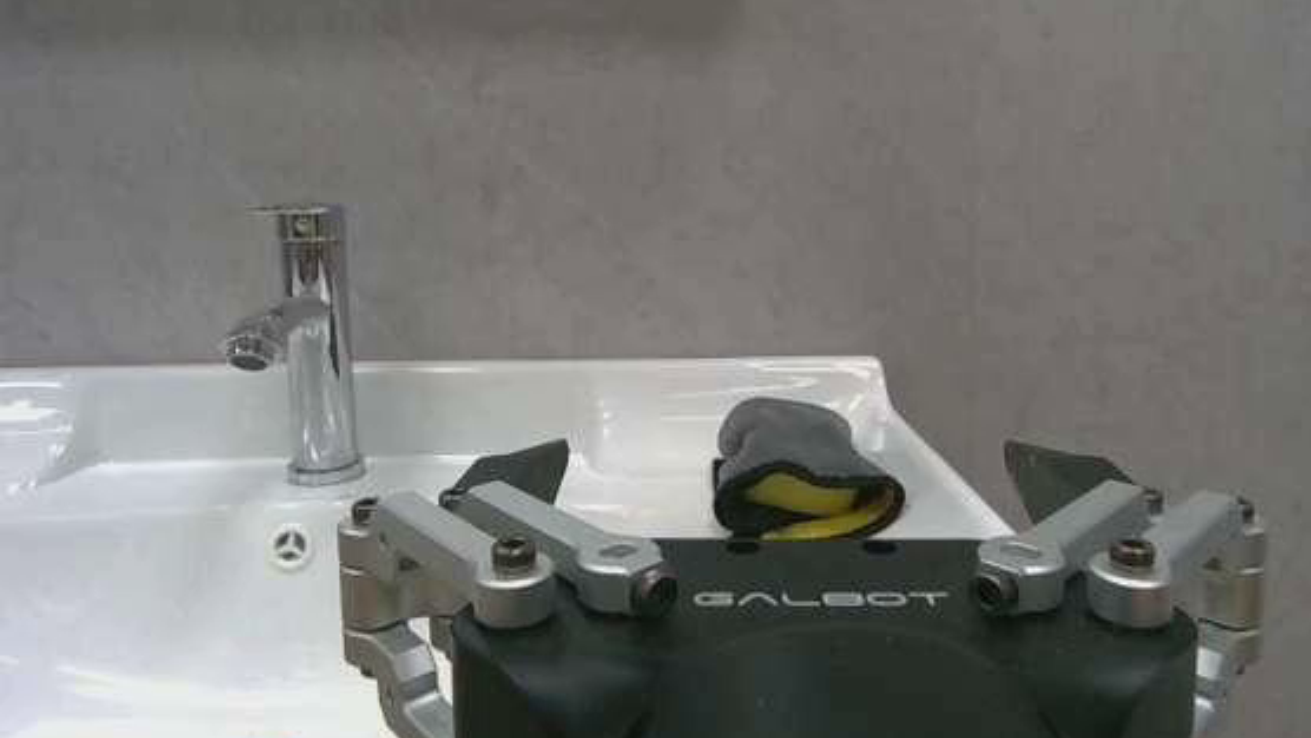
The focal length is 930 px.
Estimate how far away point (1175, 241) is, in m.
0.731
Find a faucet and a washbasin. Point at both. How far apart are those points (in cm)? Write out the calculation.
Faucet: at (307, 347), depth ≈ 60.7 cm
Washbasin: at (170, 616), depth ≈ 55.9 cm
Gap across the image ≈ 17.2 cm
Depth gap = 60.7 − 55.9 = 4.8 cm
Total distance = √(gap across the image² + depth gap²) = √(17.2² + 4.8²) = 17.9 cm
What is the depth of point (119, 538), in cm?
56.7
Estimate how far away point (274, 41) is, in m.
0.674
